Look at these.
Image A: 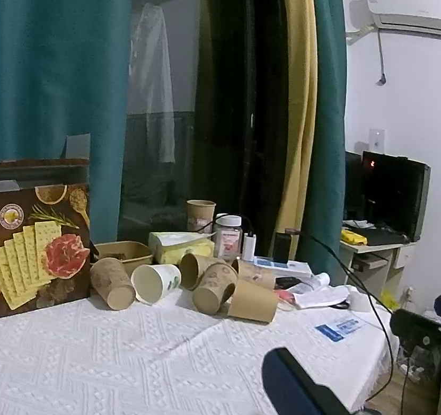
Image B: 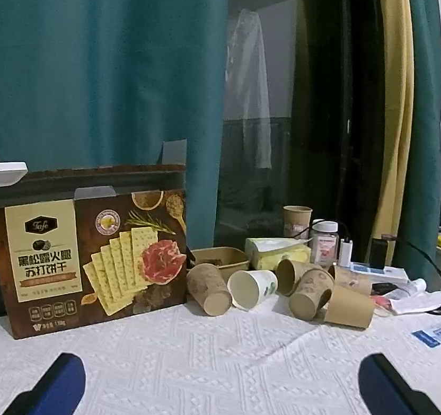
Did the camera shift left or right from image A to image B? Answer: left
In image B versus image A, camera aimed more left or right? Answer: left
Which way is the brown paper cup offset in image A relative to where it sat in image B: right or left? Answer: left
